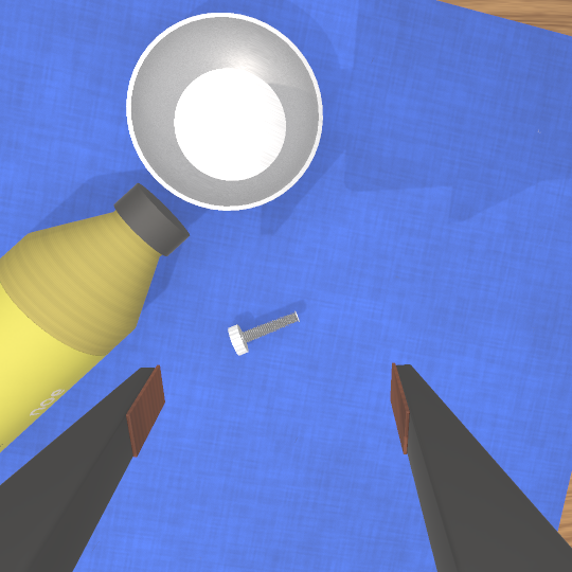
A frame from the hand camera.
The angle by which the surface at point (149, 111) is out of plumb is 38°.
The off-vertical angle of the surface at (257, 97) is 90°.
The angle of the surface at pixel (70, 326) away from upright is 61°.
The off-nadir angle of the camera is 4°.
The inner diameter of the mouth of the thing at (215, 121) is 80 mm.
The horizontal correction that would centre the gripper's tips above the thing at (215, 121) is 103 mm.
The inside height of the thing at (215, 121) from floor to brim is 20 mm.
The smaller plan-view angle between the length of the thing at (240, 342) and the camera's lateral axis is 22°.
